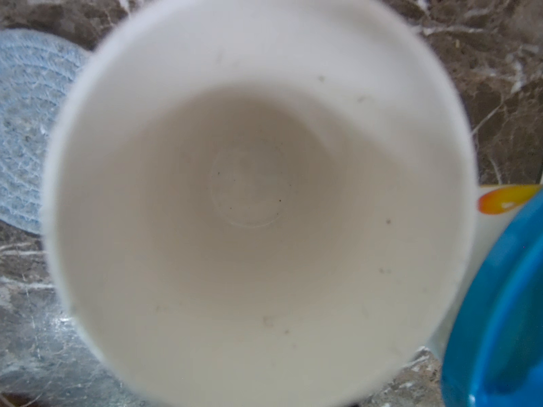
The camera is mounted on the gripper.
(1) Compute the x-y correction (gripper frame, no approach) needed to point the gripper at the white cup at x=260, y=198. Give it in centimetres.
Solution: 0.2 cm left, 2.6 cm up.
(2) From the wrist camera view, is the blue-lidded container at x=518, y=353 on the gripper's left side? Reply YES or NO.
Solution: NO.
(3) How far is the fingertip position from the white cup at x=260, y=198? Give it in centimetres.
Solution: 7.0 cm.
